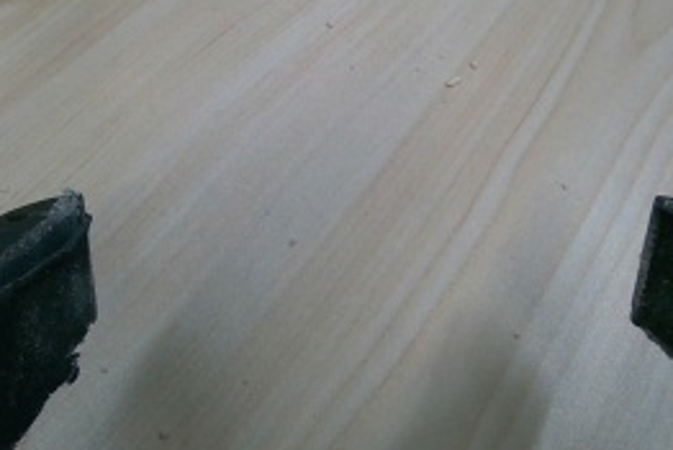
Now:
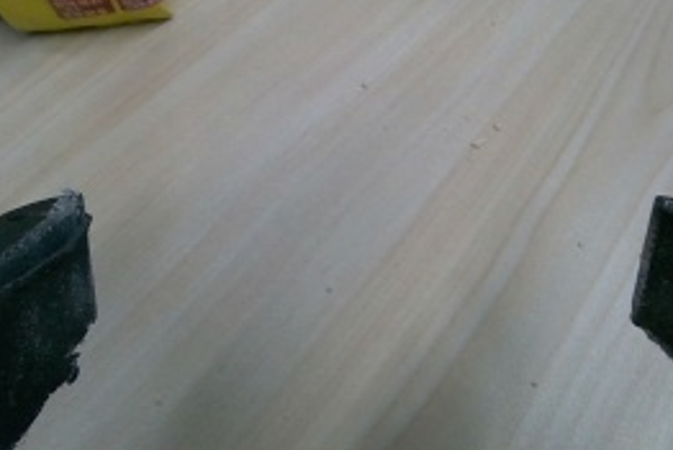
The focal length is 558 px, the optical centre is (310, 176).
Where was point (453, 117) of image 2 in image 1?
[425, 55]
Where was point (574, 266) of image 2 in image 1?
[557, 209]
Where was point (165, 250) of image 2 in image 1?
[111, 206]
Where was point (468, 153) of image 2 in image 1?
[442, 93]
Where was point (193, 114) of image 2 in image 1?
[142, 59]
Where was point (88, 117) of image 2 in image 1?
[25, 65]
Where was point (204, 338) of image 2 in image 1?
[154, 298]
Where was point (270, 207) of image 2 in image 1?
[227, 156]
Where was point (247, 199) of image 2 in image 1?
[201, 148]
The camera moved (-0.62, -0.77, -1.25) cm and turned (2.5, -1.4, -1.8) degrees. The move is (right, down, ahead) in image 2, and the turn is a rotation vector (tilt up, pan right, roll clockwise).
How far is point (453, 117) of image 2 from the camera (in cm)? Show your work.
Match in image 1: (425, 55)
Lens distortion: small
With the camera's turn undone = (425, 55) rotated by (-2.5, 1.4, 1.8) degrees = (442, 84)
Shift in y = 84 - 117 = -33 px
Pixels from centre = 84 - 176 = -92 px
Depth = (focal length × move down - pixels from centre × move ahead) / shift = (558 × (-0.77) - (-92) × (-1.25)) / (-33) = (-429.66 - 115) / (-33) = -544.66 / (-33) = 16.5 cm
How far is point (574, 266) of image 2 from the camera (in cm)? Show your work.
Match in image 1: (557, 209)
Lens distortion: small
With the camera's turn undone = (557, 209) rotated by (-2.5, 1.4, 1.8) degrees = (573, 242)
Shift in y = 242 - 266 = -24 px
Pixels from centre = 242 - 176 = 66 px
Depth = (focal length × move down - pixels from centre × move ahead) / shift = (558 × (-0.77) - 66 × (-1.25)) / (-24) = (-429.66 - (-82.5)) / (-24) = -347.16 / (-24) = 14.5 cm
